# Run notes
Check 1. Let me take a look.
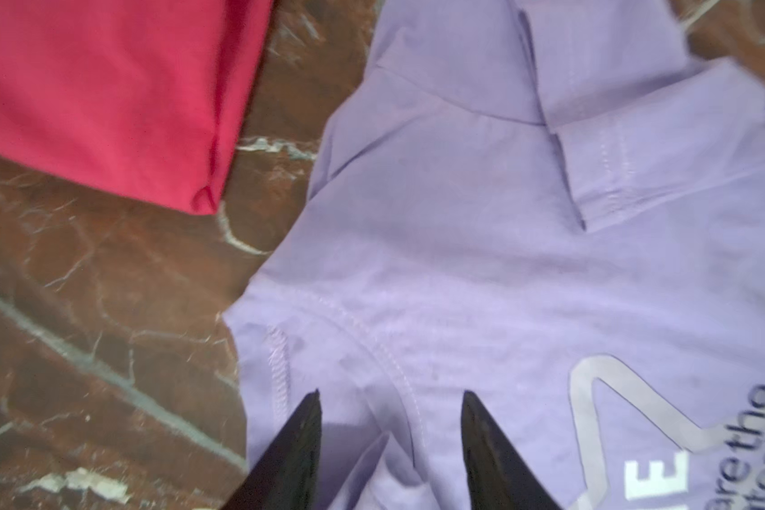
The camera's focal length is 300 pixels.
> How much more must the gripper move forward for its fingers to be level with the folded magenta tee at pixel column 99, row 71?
0.063 metres
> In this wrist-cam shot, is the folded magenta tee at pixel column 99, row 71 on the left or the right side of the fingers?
left
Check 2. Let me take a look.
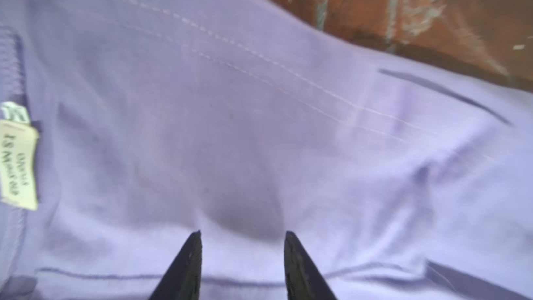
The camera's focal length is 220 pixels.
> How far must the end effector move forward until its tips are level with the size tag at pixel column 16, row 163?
0.020 metres
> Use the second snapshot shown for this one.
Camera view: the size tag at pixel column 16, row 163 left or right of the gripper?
left
